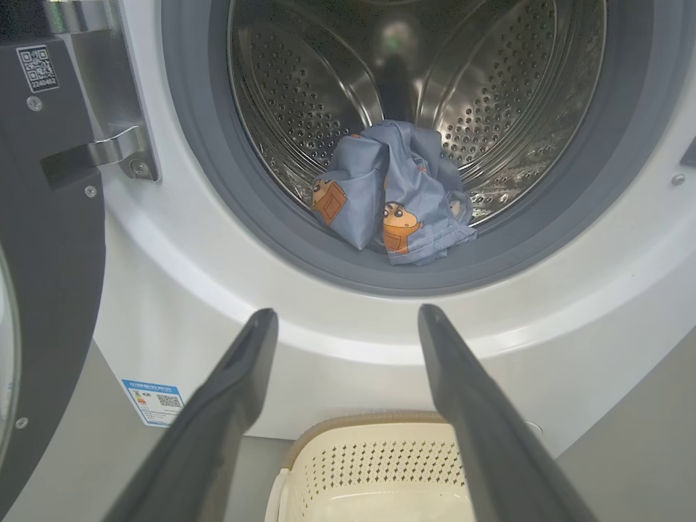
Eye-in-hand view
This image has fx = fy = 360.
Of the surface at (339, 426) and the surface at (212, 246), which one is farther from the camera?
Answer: surface at (339, 426)
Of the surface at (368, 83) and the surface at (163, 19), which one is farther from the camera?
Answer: surface at (368, 83)
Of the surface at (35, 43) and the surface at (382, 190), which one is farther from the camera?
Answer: surface at (382, 190)
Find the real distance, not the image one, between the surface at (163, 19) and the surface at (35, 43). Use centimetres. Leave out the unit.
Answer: 6.5
